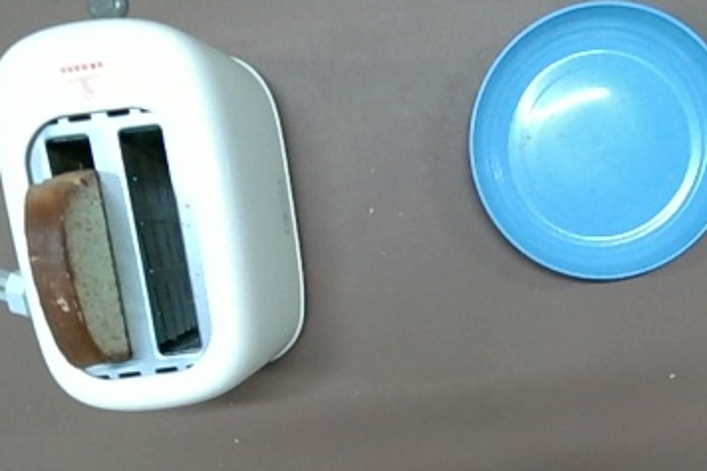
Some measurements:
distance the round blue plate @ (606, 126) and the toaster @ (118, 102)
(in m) I'd say 0.336 m.
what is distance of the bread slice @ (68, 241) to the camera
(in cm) I'd say 38.6 cm.
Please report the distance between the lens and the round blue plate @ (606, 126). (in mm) 574 mm, roughly.
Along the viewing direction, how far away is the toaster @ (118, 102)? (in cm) I'd say 42.0 cm.
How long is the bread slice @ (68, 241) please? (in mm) Roughly 99 mm.
